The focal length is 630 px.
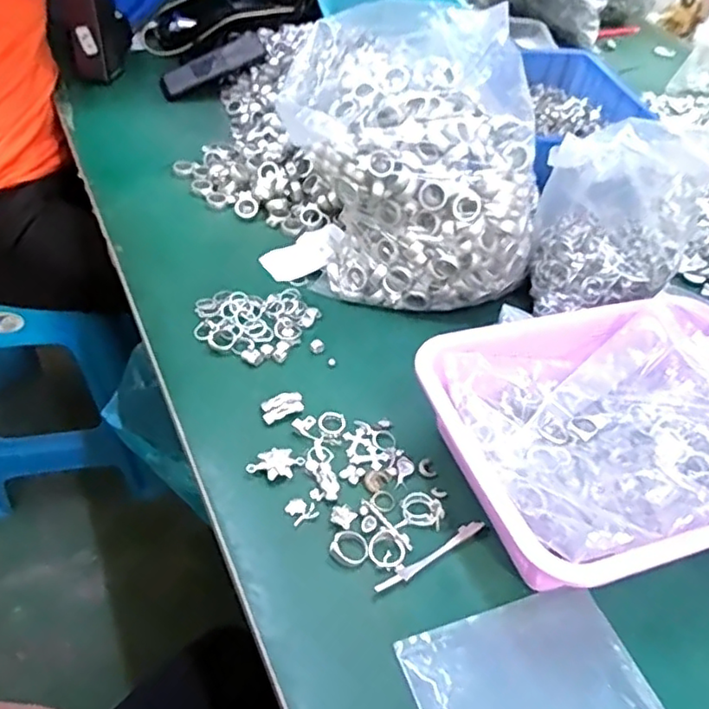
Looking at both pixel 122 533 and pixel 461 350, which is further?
pixel 122 533

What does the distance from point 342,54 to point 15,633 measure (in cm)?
105.9

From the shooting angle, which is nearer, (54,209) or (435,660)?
(435,660)

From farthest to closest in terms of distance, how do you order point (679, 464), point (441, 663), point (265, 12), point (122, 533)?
point (122, 533)
point (265, 12)
point (679, 464)
point (441, 663)

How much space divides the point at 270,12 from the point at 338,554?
925 mm

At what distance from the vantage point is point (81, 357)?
40.20 inches

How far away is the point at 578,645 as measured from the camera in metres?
0.409

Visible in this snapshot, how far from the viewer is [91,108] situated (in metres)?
0.906

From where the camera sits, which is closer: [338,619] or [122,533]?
[338,619]

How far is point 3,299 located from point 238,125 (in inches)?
17.55

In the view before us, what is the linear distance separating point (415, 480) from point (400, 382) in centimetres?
10.8

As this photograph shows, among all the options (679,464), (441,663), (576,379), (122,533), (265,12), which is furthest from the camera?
(122,533)

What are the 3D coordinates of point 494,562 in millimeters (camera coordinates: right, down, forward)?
(103, 154, 455)

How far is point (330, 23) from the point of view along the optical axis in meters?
0.643

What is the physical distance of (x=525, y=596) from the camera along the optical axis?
1.420ft

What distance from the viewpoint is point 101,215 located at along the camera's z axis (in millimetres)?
724

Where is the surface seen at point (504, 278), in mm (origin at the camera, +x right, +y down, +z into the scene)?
(147, -73, 626)

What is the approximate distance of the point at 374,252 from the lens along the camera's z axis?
628 millimetres

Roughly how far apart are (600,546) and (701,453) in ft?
0.550

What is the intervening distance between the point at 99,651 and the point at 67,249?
0.722 m

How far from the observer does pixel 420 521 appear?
0.465 metres

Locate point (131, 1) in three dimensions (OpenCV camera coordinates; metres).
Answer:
(-0.360, -0.566, 1.057)

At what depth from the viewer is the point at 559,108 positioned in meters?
0.915
